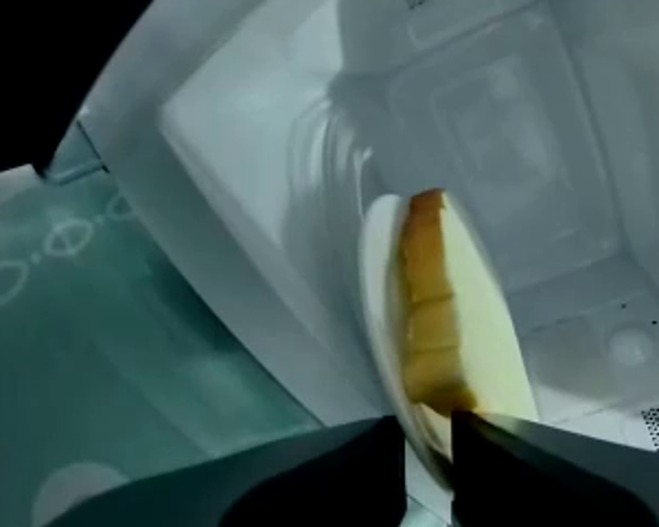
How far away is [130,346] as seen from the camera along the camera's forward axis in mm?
106

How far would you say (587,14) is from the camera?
153 millimetres

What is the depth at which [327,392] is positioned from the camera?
0.13 meters

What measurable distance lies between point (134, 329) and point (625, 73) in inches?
12.71

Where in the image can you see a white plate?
[482,333]

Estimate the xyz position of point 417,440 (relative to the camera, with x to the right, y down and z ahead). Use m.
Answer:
(0.025, 0.057, 0.095)

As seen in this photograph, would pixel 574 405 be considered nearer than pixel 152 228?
No

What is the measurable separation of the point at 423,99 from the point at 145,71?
0.27 m

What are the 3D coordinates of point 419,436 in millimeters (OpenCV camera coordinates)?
(26, 56, 96)

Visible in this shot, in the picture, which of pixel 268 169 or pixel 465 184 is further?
pixel 465 184

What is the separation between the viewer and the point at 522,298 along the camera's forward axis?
326 millimetres

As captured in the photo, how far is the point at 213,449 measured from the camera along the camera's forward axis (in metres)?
0.11

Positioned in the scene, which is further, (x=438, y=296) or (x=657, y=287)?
(x=657, y=287)

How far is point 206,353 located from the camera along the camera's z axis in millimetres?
126

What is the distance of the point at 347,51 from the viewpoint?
0.536 feet

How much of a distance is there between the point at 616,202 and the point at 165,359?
37.7cm

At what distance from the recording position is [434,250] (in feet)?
0.40

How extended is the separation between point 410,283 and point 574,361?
0.710 ft
